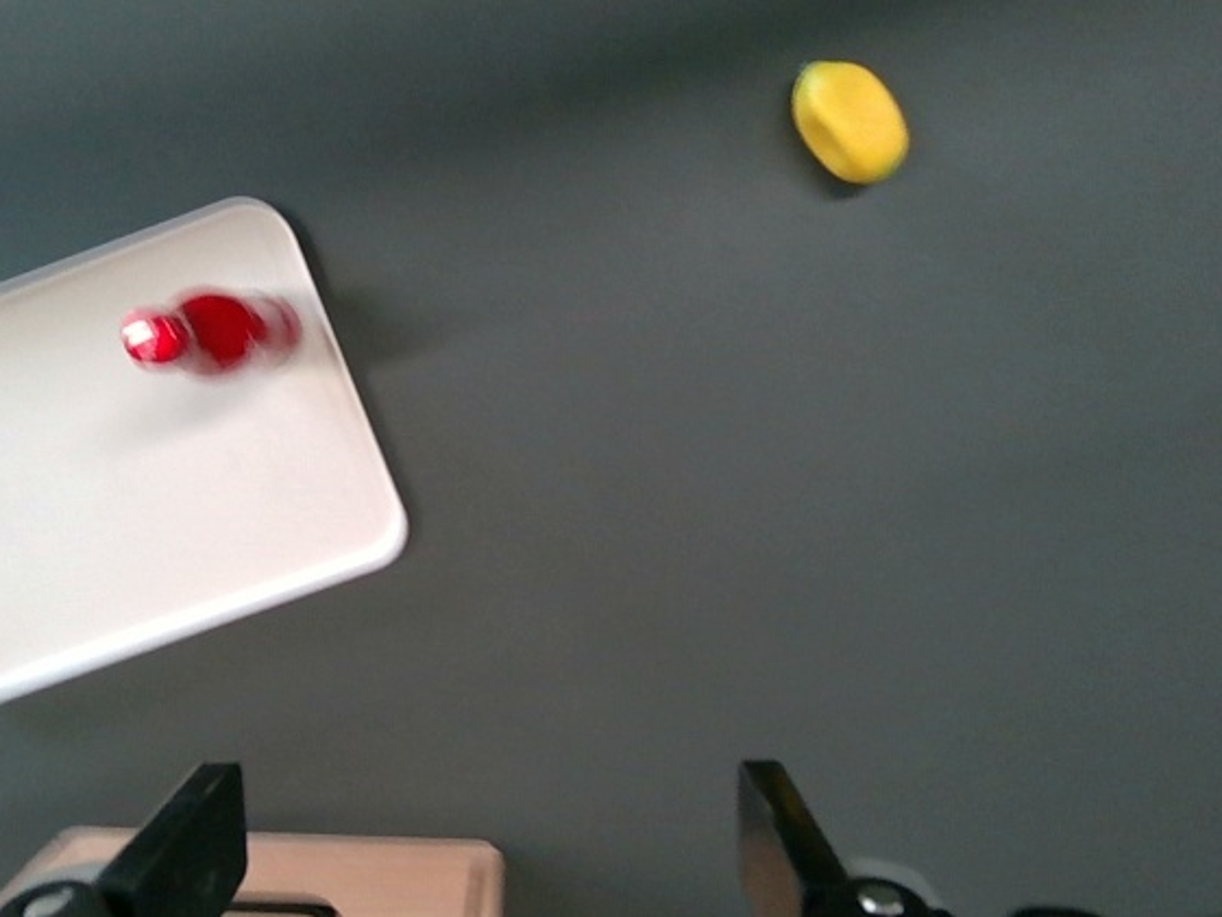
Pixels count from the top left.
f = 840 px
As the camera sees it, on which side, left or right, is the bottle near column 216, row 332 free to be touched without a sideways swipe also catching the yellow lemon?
left
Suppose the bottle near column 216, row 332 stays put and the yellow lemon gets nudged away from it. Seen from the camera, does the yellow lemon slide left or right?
right
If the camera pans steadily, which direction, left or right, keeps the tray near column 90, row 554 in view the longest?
left
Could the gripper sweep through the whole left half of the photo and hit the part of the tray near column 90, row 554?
yes
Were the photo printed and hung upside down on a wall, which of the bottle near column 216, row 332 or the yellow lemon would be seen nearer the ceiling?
the bottle
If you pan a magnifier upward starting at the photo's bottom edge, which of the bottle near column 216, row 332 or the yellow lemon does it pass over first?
the bottle
